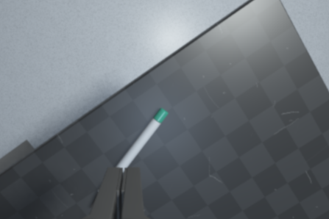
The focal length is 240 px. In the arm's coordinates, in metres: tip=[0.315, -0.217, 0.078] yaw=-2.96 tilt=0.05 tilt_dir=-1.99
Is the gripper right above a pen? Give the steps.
Pen: at (141, 140)
Going straight down, the gripper lands at: (128, 126)
Offset right in the picture ≈ 0.013 m
Offset up in the picture ≈ -0.013 m
Picture right, in the arm's axes = (cos(yaw), sin(yaw)) = (cos(-2.96), sin(-2.96)) = (-0.984, -0.181)
Picture up, in the arm's axes = (-sin(yaw), cos(yaw)) = (0.181, -0.984)
Move = offset right · picture right + offset up · picture up = 0.013 · (-0.984, -0.181) + (-0.013) · (0.181, -0.984) = (-0.015, 0.010) m
Goal = tip + move = (0.315, -0.217) + (-0.015, 0.010) = (0.300, -0.207) m
Length of the move = √((-0.015)² + 0.010²) = 0.018 m
Lined up (within 0.02 m)? 0.018 < 0.02, so yes
